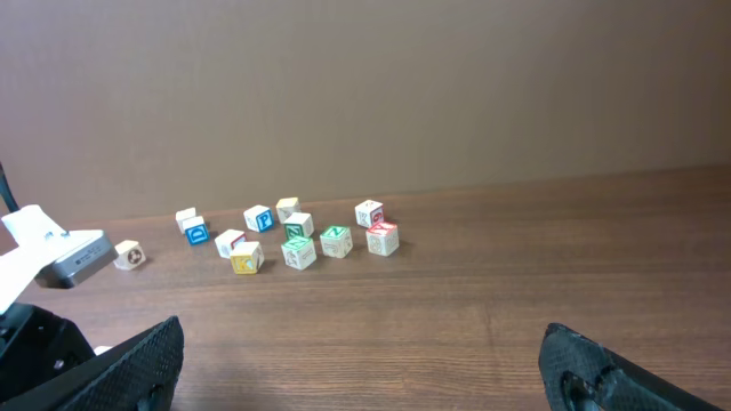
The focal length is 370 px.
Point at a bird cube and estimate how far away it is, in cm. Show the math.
Pixel: (336, 240)
Edge pixels: (321, 242), (352, 242)
Span in the image = 352 - 321 = 31 px
Physical span ~ 3.9 cm
Depth = focal length * physical span / span in the image = 370 * 3.9 / 31 = 46.5 cm
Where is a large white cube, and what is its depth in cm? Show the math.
Pixel: (298, 249)
Edge pixels: (296, 238), (303, 269)
Span in the image = sqrt((303 - 296)**2 + (269 - 238)**2) = 32 px
Physical span ~ 4.0 cm
Depth = focal length * physical span / span in the image = 370 * 4.0 / 32 = 46.2 cm
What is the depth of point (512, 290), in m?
0.38
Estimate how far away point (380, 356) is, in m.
0.33
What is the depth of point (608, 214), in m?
0.48
